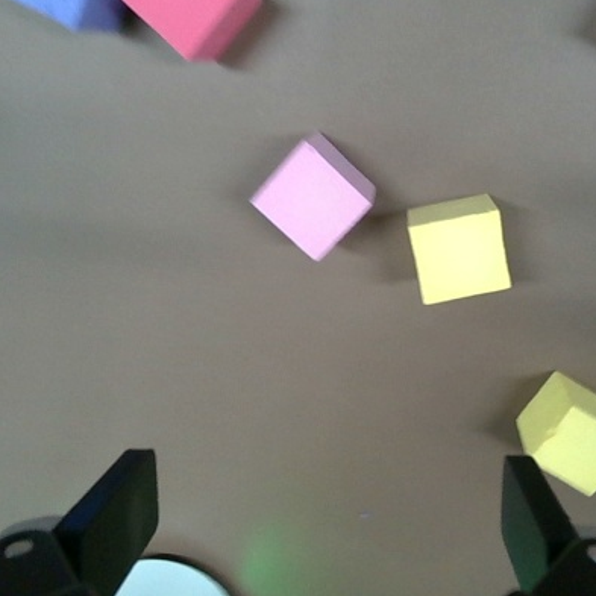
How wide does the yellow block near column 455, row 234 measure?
62mm
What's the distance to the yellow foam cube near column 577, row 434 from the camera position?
454mm
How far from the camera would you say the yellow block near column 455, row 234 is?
410mm
